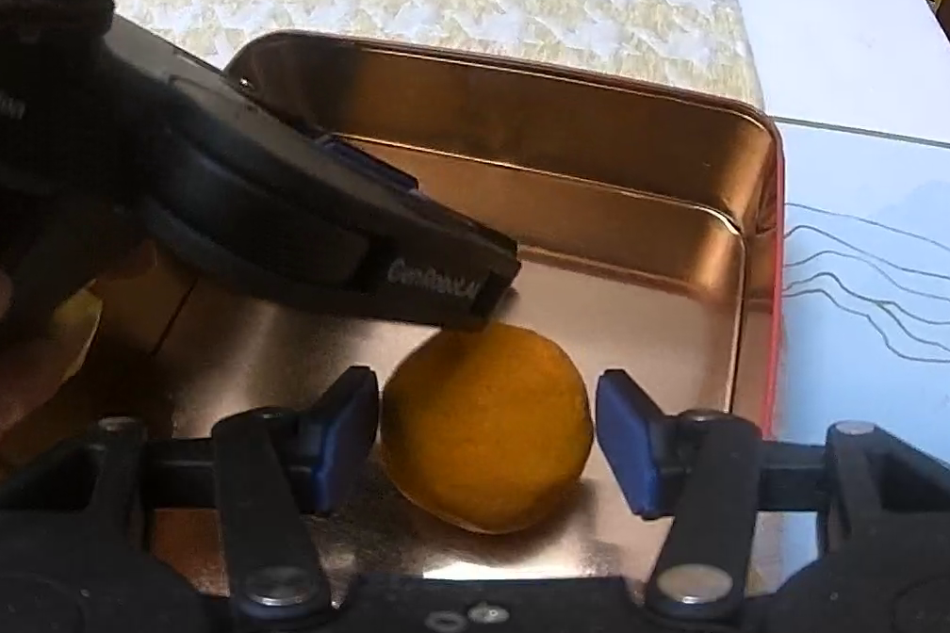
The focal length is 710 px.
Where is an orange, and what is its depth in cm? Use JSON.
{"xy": [486, 430], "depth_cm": 13.8}
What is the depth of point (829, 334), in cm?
22.4
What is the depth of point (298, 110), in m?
0.261
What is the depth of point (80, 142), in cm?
8.3
